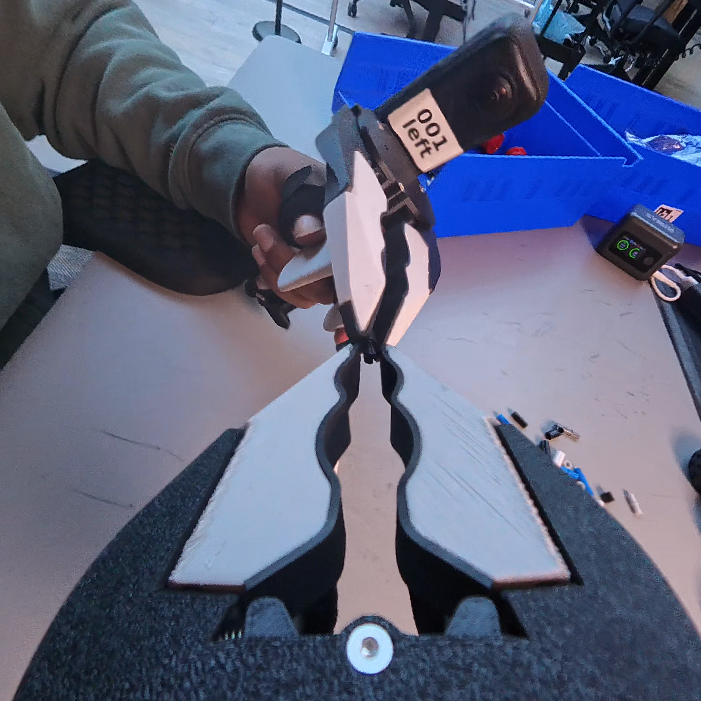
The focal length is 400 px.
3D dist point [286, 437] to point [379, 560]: 19 centimetres
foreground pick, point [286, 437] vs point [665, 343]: Point [286, 437]
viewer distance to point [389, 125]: 25 centimetres
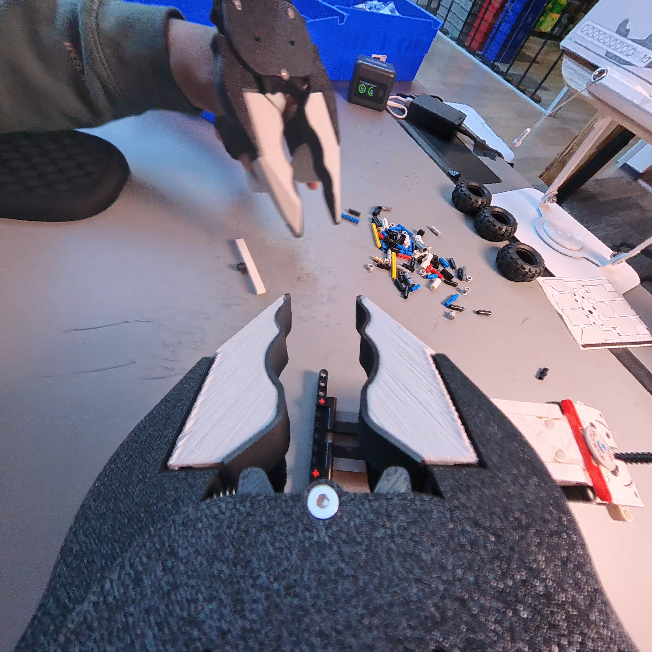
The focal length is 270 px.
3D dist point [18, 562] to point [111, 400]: 9 centimetres
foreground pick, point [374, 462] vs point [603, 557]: Point [374, 462]
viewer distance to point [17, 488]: 16 centimetres
